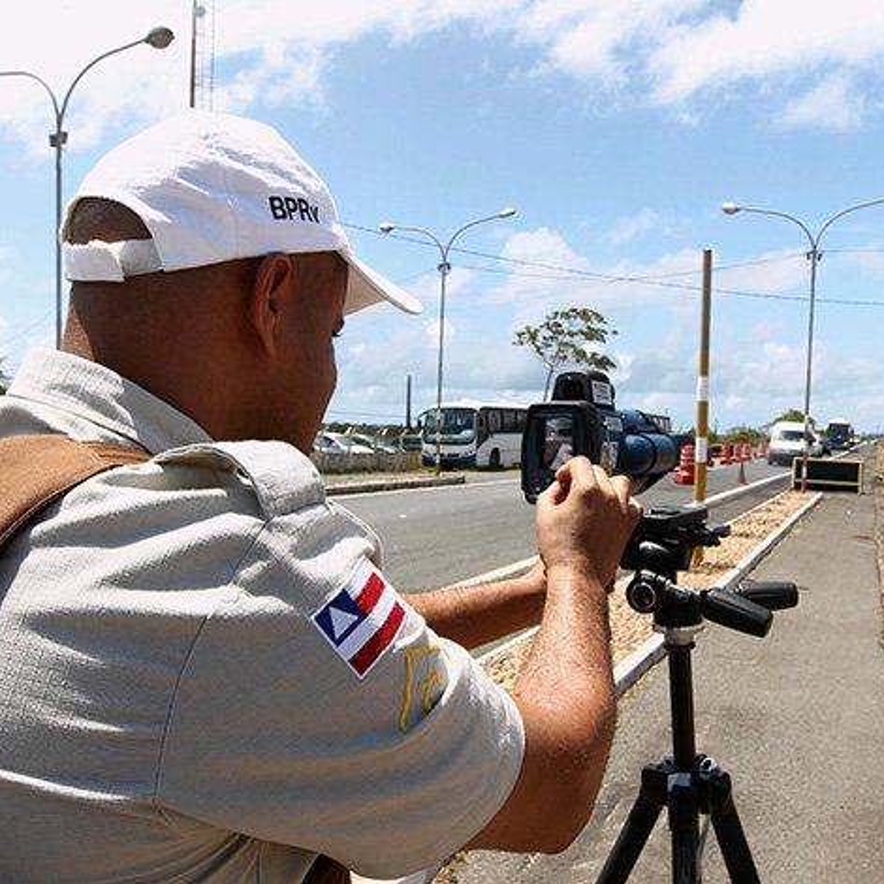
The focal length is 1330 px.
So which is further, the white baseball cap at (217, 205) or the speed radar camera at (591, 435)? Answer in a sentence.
Of the white baseball cap at (217, 205) and the speed radar camera at (591, 435), the more remote from the camera is the speed radar camera.

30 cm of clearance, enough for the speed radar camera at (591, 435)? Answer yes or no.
yes

